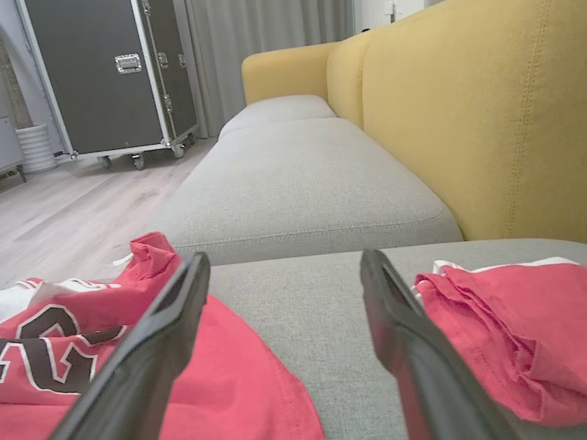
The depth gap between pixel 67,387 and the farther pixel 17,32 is 2.8m.
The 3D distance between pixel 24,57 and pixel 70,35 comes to 1.3m.
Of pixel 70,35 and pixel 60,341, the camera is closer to pixel 60,341.
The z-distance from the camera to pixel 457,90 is 0.6m.
